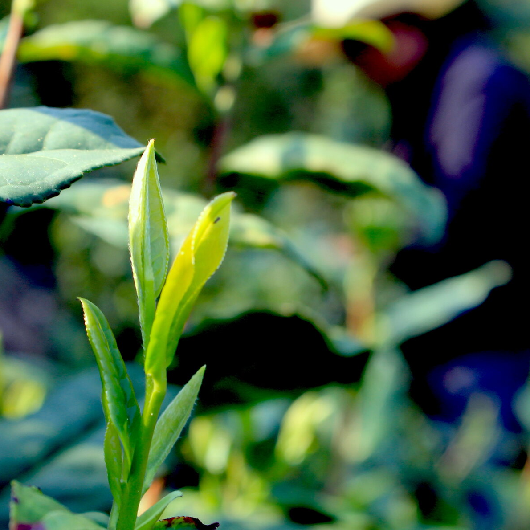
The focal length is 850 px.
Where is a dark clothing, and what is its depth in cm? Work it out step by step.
Location: (484, 197)
Edges: (460, 37), (504, 351)
Apparent size = √((504 - 460)² + (351 - 37)²) = 317 px
Actual size ≈ 61.0 cm
Distance from the camera = focal length · actual size / apparent size = 850 · 61.0 / 317 = 163.6 cm
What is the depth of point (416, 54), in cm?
176.4
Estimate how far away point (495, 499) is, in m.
1.16
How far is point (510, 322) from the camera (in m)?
1.69
